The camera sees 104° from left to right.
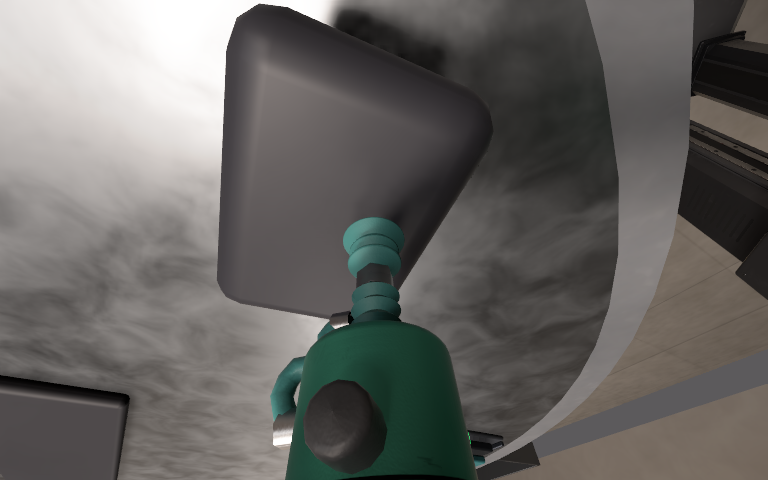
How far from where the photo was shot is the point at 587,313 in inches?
12.01

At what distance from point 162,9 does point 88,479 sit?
32.86 inches

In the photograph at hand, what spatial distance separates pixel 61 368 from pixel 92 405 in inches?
2.38

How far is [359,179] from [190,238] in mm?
176

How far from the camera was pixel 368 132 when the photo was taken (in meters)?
0.092

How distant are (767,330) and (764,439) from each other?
4.996 feet

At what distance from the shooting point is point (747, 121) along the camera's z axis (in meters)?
1.161

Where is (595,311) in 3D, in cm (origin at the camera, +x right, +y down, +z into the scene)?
(21.4, 7.2, 30.3)

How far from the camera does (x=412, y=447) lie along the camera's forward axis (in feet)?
0.171

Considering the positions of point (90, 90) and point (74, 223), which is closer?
point (90, 90)

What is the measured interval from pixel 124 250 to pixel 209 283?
6.2 centimetres

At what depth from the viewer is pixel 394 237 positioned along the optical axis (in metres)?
0.116

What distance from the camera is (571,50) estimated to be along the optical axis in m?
0.150

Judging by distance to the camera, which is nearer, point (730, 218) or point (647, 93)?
point (647, 93)

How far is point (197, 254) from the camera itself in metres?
0.228

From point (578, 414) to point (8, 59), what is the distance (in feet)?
14.310

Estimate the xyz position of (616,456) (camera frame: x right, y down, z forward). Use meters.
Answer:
(2.873, 2.676, 3.701)

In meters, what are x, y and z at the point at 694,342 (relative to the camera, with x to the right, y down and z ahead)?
(2.399, 0.792, 2.314)

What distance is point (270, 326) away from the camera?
0.295 m

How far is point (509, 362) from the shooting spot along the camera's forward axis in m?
0.368

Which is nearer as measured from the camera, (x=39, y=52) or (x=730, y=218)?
(x=39, y=52)

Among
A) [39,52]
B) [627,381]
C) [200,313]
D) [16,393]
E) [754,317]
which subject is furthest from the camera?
[627,381]

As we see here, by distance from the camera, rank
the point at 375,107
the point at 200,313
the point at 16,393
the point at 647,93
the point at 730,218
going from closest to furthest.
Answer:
the point at 375,107 < the point at 647,93 < the point at 200,313 < the point at 16,393 < the point at 730,218
